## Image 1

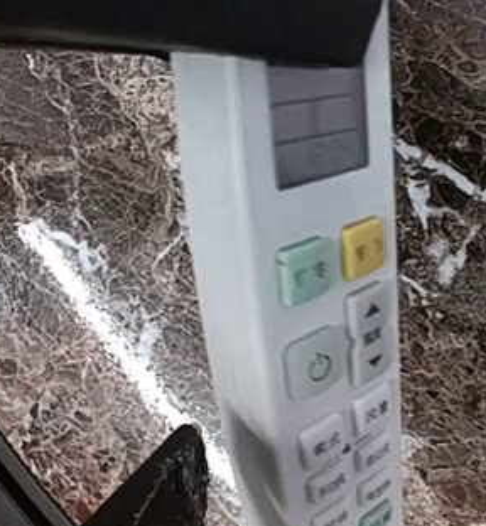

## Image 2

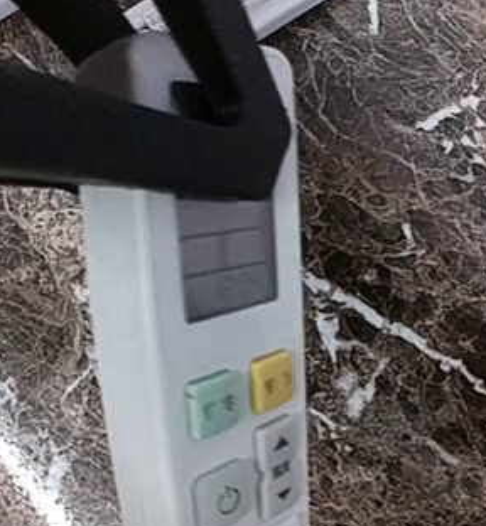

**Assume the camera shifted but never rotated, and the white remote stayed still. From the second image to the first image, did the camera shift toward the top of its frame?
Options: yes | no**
no

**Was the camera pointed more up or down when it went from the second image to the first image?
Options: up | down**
down

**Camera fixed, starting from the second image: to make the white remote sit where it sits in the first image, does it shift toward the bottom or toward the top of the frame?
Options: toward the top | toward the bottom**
toward the top

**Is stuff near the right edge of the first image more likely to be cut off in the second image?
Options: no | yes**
no

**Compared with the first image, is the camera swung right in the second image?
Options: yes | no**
yes

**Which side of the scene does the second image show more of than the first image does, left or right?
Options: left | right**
right

